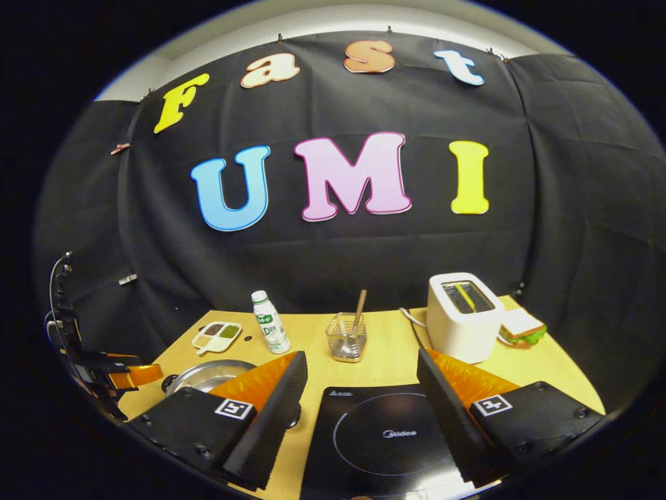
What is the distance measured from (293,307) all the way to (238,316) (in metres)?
0.232

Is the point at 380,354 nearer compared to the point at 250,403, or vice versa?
the point at 250,403

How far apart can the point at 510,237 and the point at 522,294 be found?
35.4 cm

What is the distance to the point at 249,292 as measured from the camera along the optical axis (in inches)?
33.06

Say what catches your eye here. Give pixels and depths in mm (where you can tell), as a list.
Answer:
- pot (206, 375): 390 mm
- cooktop (387, 434)
- sandwich (521, 326): 374 mm

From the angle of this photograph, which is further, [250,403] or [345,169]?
[345,169]

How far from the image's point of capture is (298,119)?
0.682 m

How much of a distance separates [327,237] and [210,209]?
1.562ft

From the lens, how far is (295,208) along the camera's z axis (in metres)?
0.763

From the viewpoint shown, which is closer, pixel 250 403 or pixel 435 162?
pixel 250 403

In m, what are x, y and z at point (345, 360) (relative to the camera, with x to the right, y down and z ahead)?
(0.022, 0.301, 0.472)

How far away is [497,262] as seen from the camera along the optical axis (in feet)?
2.506

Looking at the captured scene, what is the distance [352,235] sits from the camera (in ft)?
2.556

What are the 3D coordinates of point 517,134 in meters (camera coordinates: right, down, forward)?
(0.804, -0.617, 0.602)

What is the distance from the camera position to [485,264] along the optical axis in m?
0.770

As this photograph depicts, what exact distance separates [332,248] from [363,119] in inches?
22.00

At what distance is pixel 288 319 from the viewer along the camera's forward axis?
2.331ft

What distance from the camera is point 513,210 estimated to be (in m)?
0.701
